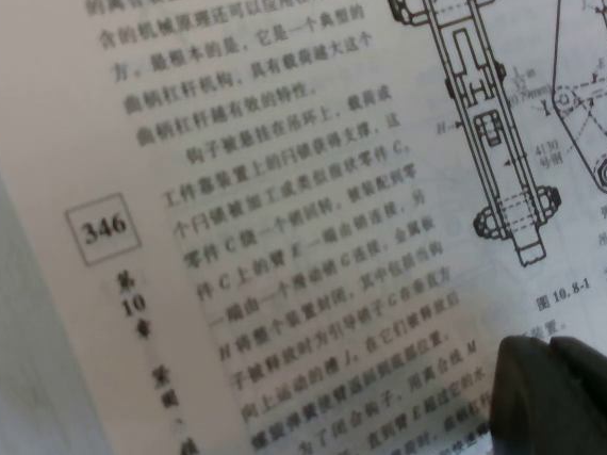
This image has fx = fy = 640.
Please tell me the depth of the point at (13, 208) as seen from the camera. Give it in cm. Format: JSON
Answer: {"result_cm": 8.9}
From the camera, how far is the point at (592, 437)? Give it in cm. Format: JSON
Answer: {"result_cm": 8.0}
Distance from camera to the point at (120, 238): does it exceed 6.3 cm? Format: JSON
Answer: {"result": true}
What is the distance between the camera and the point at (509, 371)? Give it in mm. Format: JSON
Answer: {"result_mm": 106}
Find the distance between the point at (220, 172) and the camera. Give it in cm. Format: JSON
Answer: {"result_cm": 10.1}
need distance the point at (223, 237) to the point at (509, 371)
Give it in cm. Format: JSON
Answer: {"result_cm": 5.1}
